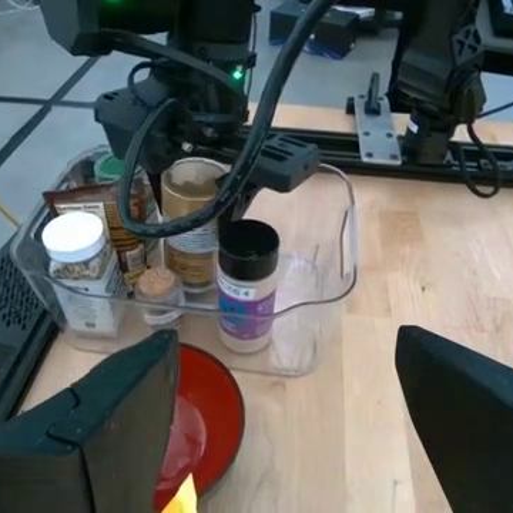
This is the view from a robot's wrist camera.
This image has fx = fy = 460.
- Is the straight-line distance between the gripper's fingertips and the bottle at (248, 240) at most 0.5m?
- yes
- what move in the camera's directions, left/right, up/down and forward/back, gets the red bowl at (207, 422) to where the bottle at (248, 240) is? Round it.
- right: 0.03m, up: 0.12m, forward: 0.02m
